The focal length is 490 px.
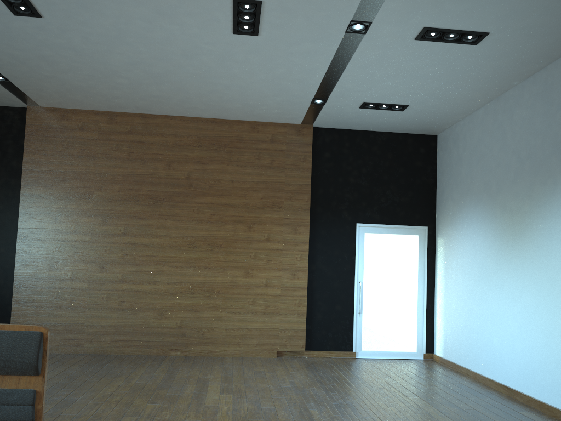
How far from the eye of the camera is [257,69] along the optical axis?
571 centimetres

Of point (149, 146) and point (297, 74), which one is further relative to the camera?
point (149, 146)

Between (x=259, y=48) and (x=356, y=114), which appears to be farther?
(x=356, y=114)

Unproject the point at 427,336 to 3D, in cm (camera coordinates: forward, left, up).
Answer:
(791, -239, -169)

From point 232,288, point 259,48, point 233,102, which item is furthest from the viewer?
point 232,288

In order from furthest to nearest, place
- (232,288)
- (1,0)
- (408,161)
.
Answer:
(408,161), (232,288), (1,0)

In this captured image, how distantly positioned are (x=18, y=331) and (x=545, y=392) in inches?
200

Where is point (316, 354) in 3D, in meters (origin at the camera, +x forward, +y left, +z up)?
(7.68, -0.58, -1.93)

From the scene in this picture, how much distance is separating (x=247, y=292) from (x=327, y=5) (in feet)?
14.8

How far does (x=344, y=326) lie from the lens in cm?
778

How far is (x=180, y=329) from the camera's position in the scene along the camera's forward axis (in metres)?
7.43

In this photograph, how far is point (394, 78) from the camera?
5810mm

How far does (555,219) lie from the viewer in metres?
5.05

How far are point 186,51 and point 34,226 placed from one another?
3.84m

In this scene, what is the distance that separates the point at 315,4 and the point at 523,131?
3038 mm

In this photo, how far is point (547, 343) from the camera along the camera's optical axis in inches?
201

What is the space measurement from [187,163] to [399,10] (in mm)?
4250

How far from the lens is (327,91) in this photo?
20.8 ft

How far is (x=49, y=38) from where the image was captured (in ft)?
16.8

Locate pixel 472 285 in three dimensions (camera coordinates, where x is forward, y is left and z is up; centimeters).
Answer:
(674, -267, -73)

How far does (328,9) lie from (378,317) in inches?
198

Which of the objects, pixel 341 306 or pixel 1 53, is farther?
pixel 341 306

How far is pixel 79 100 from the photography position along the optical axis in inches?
279
